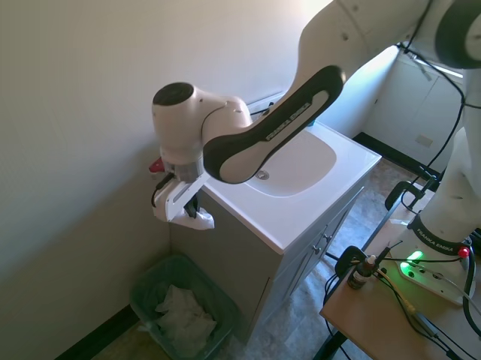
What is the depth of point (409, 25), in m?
0.439
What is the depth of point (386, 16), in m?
0.417
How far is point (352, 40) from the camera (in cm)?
43.4
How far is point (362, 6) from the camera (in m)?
0.419
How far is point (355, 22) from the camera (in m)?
0.423
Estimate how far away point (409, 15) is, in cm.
42.3
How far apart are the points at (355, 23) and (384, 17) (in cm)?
3.9
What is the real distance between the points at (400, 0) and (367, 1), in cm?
4.3
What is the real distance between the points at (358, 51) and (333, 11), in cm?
7.0
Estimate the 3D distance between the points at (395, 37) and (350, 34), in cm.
7.5
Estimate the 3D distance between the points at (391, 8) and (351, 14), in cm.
5.2
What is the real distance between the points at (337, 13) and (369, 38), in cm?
6.0
